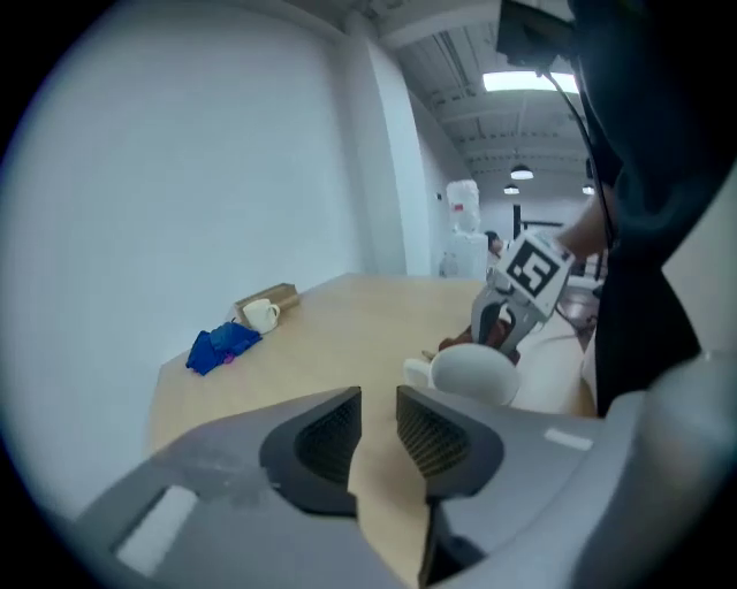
<question>Which is the more faraway one, the spot at pixel (x=469, y=338) or the spot at pixel (x=227, y=289)? Answer in a sentence.</question>
<answer>Of the pair the spot at pixel (x=469, y=338) and the spot at pixel (x=227, y=289), the one farther out is the spot at pixel (x=227, y=289).</answer>
<question>Verify: the spot at pixel (x=386, y=423) has smaller depth from the camera than the spot at pixel (x=252, y=203).</question>
<answer>Yes.</answer>
<question>What is the depth value of the spot at pixel (x=221, y=269)? Answer in a sentence.</question>
<answer>The depth of the spot at pixel (x=221, y=269) is 53.3cm.</answer>
<question>distance from the spot at pixel (x=469, y=338) to the spot at pixel (x=227, y=289)? Answer in a sentence.</question>
<answer>The straight-line distance between the spot at pixel (x=469, y=338) and the spot at pixel (x=227, y=289) is 78.4cm.</answer>
<question>Length of the straight line joining the spot at pixel (x=386, y=423) and the spot at pixel (x=245, y=293)? Answer in a sentence.</question>
<answer>Measured in 3D, the distance from the spot at pixel (x=386, y=423) to the spot at pixel (x=245, y=293) is 69.4cm.</answer>
<question>Judge whether the spot at pixel (x=252, y=226) lies more than 20cm away from the camera.</question>
<answer>Yes.</answer>
<question>In three-dimensional space, how far apart are the spot at pixel (x=252, y=203) and the spot at pixel (x=221, y=269)? Answer in a sentence.</question>
<answer>The vector from the spot at pixel (x=252, y=203) to the spot at pixel (x=221, y=269) has a length of 29.4cm.</answer>
